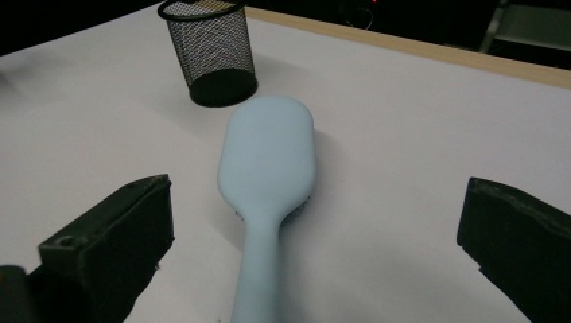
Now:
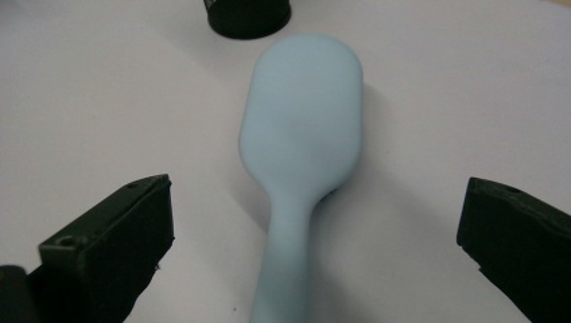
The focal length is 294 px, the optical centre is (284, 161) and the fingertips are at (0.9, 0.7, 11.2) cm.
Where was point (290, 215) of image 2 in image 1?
[261, 228]
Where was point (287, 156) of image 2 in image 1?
[256, 182]
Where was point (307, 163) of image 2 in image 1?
[272, 186]
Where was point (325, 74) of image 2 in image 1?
[282, 121]
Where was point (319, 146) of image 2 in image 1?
[281, 172]
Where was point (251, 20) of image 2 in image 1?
[224, 92]
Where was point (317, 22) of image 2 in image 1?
[277, 89]
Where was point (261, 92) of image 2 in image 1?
[233, 138]
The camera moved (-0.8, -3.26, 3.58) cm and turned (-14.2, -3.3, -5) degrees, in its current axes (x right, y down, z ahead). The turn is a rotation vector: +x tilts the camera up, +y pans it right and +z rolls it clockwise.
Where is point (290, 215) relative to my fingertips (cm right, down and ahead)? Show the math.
Same point in image 1: (261, 228)
Lens distortion: small
With the camera's turn undone = (261, 228) rotated by (14.2, 3.3, 5) degrees = (276, 153)
Parallax in y = 153 - 215 = -62 px
Pixels from centre = 153 - 161 = -8 px
Depth = (focal length * move down - pixels from centre * move ahead) / parallax = (294 * (-3.26) - (-8) * 3.58) / (-62) = (-958.44 - (-28.64)) / (-62) = -929.8 / (-62) = 15.0 cm
Right of the camera = (x - centre x) * depth / focal length = (290 - 284) * 15.0 / 294 = 0.3 cm
Down from the camera = (y - centre y) * depth / focal length = (215 - 161) * 15.0 / 294 = 2.8 cm
Offset = (right, down, depth) - fingertips = (0.3, 2.8, 15.0) - (0.9, 0.7, 11.2) = (-0.6, 2.1, 3.8) cm
Would closing now pinch that exact spot? no
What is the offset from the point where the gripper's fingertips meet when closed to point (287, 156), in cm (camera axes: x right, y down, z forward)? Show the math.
Same point in image 1: (256, 182)
Lens distortion: small
With the camera's turn undone = (256, 182) rotated by (14.2, 3.3, 5) degrees = (274, 107)
Parallax in y = 107 - 156 = -49 px
Pixels from centre = 107 - 161 = -54 px
Depth = (focal length * move down - pixels from centre * move ahead) / parallax = (294 * (-3.26) - (-54) * 3.58) / (-49) = (-958.44 - (-193.32)) / (-49) = -765.12 / (-49) = 15.6 cm
Right of the camera = (x - centre x) * depth / focal length = (287 - 284) * 15.6 / 294 = 0.2 cm
Down from the camera = (y - centre y) * depth / focal length = (156 - 161) * 15.6 / 294 = -0.3 cm
Offset = (right, down, depth) - fingertips = (0.2, -0.3, 15.6) - (0.9, 0.7, 11.2) = (-0.7, -1.0, 4.4) cm
Would closing now pinch that exact spot? no
